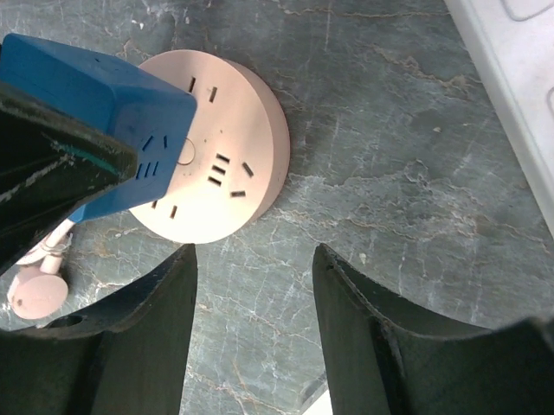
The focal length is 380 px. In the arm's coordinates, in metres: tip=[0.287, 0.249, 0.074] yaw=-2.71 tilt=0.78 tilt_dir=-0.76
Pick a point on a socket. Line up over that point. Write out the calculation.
Socket: at (228, 177)
Going straight down, the gripper lands at: (296, 219)
Gap right in the image ≈ -0.027 m
Gap up in the image ≈ 0.026 m
Image right, in the arm's axes = (cos(yaw), sin(yaw)) = (cos(-2.71), sin(-2.71)) = (-0.908, -0.418)
Image up, in the arm's axes = (-sin(yaw), cos(yaw)) = (0.418, -0.908)
Move = gap right × image right + gap up × image up = -0.027 × (-0.908, -0.418) + 0.026 × (0.418, -0.908) = (0.035, -0.012) m
Target = tip + move = (0.287, 0.249) + (0.035, -0.012) = (0.322, 0.237) m
Distance to move = √(0.035² + (-0.012)²) = 0.037 m
Lined up before moving (within 0.02 m)? 0.037 ≥ 0.02, so no
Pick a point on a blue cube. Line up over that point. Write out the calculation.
Blue cube: at (80, 79)
Going straight down, the gripper lands at: (296, 219)
Gap right in the image ≈ -0.059 m
Gap up in the image ≈ 0.066 m
Image right, in the arm's axes = (cos(yaw), sin(yaw)) = (cos(-2.71), sin(-2.71)) = (-0.908, -0.418)
Image up, in the arm's axes = (-sin(yaw), cos(yaw)) = (0.418, -0.908)
Move = gap right × image right + gap up × image up = -0.059 × (-0.908, -0.418) + 0.066 × (0.418, -0.908) = (0.081, -0.035) m
Target = tip + move = (0.287, 0.249) + (0.081, -0.035) = (0.368, 0.214) m
Distance to move = √(0.081² + (-0.035)²) = 0.088 m
Lined up before moving (within 0.02 m)? 0.088 ≥ 0.02, so no
